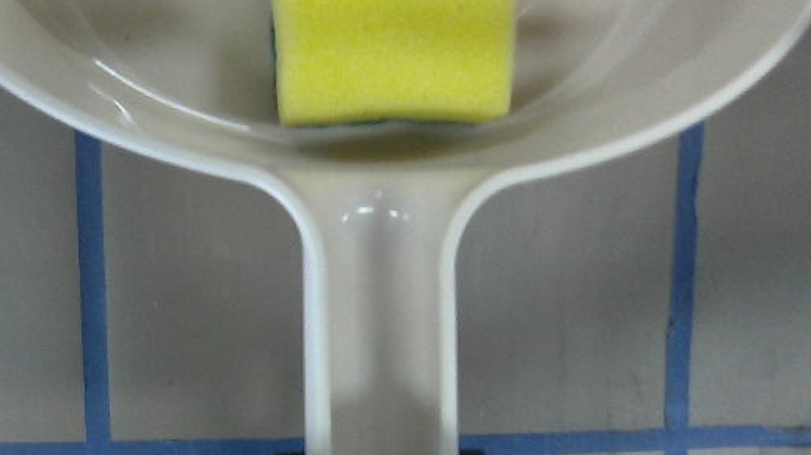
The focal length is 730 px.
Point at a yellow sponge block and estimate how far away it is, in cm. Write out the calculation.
Position in the image: (389, 30)
Edges: (275, 33), (513, 33)
Size in pixels = 513 - 275 = 238 px
Physical size ≈ 5.9 cm
Depth = focal length × physical size / size in pixels = 730 × 5.9 / 238 = 18.1 cm
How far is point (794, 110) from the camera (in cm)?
29.8
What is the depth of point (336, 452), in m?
0.146
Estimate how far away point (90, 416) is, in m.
0.294
